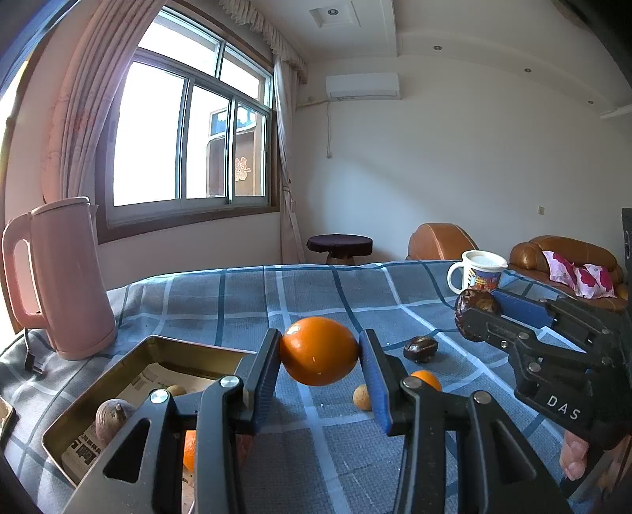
The depth of the spot at (150, 201) is 1.06 metres.
The distance between the lens and the spot at (386, 147) is 2.26 metres.
The spot at (369, 216) and the spot at (386, 147) are 0.79 metres apart.
The spot at (369, 216) has a depth from the camera of 2.53 metres.
The spot at (248, 146) appears at a camera distance of 2.02 metres.
